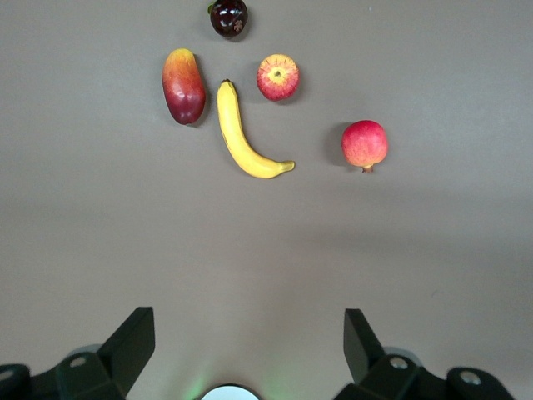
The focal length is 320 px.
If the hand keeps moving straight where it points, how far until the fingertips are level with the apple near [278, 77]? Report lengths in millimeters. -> ~366 millimeters.
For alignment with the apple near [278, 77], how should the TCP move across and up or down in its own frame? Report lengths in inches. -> Right 1.0 inches / up 9.1 inches.
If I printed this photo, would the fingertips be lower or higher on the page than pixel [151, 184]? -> Lower.
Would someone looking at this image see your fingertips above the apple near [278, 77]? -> No.
